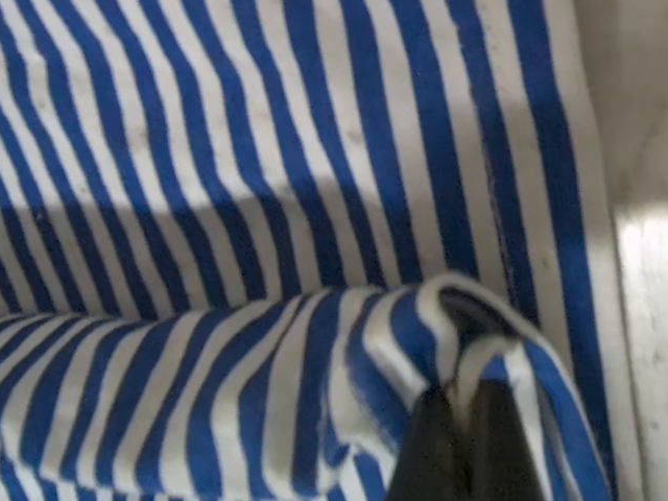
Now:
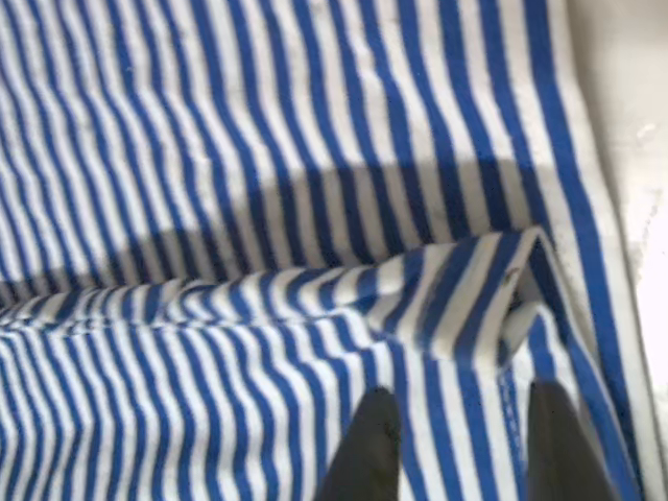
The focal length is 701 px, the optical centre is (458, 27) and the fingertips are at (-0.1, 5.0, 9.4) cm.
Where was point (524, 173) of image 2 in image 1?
[475, 78]
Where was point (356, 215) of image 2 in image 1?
[244, 129]
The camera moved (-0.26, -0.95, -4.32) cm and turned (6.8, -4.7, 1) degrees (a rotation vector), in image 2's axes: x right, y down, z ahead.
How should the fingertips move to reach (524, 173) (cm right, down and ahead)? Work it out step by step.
Same point in image 1: (475, 78)
Lens distortion: small, but non-square pixels can throw off triangulation
Depth by eye ~ 14.7 cm
Right of the camera ~ 1.4 cm
Down from the camera ~ 2.9 cm
From the fingertips = (right, down, depth) - fingertips = (1.4, 2.9, 14.7) - (-0.1, 5.0, 9.4) = (1.5, -2.1, 5.3) cm
Between the fingers? no
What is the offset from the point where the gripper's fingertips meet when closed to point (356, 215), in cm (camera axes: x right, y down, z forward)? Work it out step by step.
Same point in image 1: (244, 129)
Lens distortion: small
Corrected for the turn = (244, 129) rotated by (-6.8, 4.7, -1) degrees = (304, 216)
Disparity in x = 304 - 356 = -52 px
Pixels from centre = 304 - 458 = -154 px
Depth = (focal length * move right - pixels from centre * move ahead) / disparity = (701 * (-0.26) - (-154) * (-4.32)) / (-52) = (-182.26 - 665.28) / (-52) = -847.54 / (-52) = 16.3 cm
Right of the camera ~ -2.4 cm
Down from the camera ~ 4.1 cm
From the fingertips = (right, down, depth) - fingertips = (-2.4, 4.1, 16.3) - (-0.1, 5.0, 9.4) = (-2.3, -0.9, 6.9) cm
Between the fingers? no
